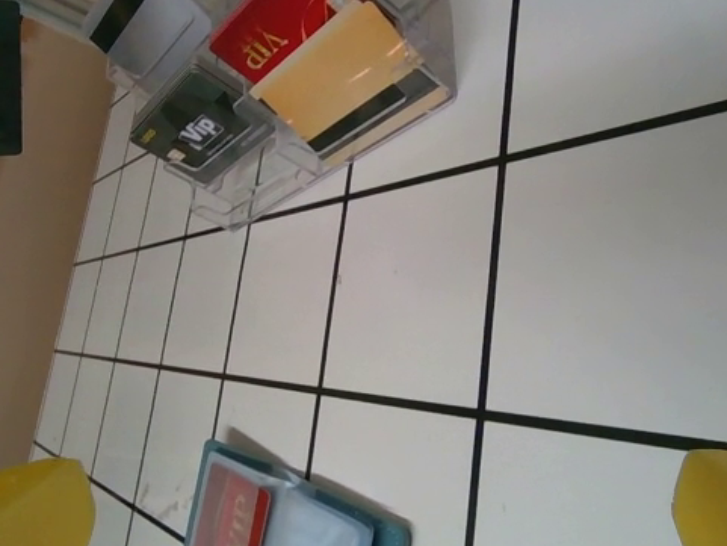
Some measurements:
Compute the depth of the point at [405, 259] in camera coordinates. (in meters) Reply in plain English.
Maybe 0.269 m.
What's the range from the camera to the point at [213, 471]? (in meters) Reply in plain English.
I'd estimate 0.323 m.
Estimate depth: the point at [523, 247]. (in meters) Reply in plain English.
Around 0.221 m.
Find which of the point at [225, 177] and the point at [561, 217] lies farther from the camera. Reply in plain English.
The point at [225, 177] sits farther back.
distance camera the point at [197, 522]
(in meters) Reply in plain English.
The camera is 0.324 m from the point at [197, 522].
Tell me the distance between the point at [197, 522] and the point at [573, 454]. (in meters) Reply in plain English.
About 0.221 m.
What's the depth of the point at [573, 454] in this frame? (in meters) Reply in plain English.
Maybe 0.189 m.
